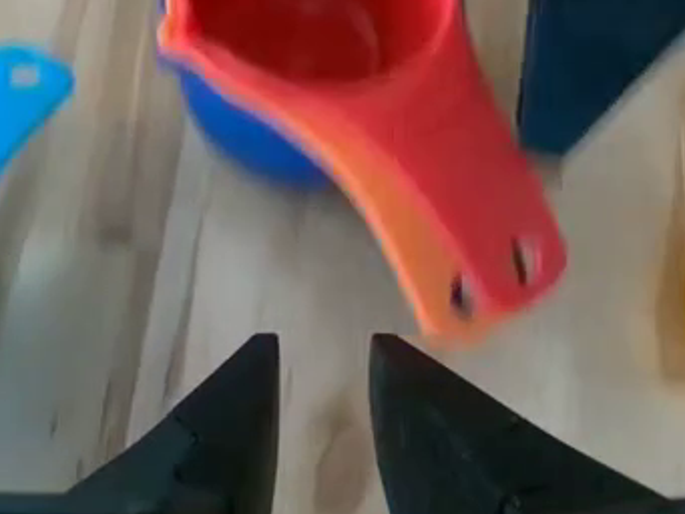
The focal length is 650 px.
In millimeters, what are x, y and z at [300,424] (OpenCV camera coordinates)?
(-13, 51, 199)

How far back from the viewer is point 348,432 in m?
0.201

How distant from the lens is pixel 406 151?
0.160m

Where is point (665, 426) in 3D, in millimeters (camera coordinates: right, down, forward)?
(102, 54, 218)

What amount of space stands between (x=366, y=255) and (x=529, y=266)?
2.42 inches

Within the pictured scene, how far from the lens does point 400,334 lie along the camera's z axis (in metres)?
0.213

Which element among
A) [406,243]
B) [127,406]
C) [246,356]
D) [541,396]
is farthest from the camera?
[541,396]

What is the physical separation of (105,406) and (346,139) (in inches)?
4.28

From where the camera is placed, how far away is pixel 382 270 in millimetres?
218

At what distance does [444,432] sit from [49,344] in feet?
0.516

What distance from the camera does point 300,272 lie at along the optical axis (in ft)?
0.700

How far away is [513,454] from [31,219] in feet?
0.601

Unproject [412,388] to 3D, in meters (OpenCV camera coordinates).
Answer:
(0.009, 0.017, 0.085)

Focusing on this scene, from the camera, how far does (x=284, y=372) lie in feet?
0.665

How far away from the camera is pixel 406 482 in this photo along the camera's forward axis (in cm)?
8.6

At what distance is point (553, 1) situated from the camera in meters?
0.142

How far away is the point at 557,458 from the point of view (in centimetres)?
6.9

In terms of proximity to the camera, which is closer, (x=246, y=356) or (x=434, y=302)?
(x=246, y=356)

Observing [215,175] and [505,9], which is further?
[505,9]

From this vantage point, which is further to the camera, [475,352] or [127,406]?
[475,352]

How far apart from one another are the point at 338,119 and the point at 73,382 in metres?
0.113

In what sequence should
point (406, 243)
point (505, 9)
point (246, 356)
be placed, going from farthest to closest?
1. point (505, 9)
2. point (406, 243)
3. point (246, 356)

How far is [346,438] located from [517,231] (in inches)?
3.19
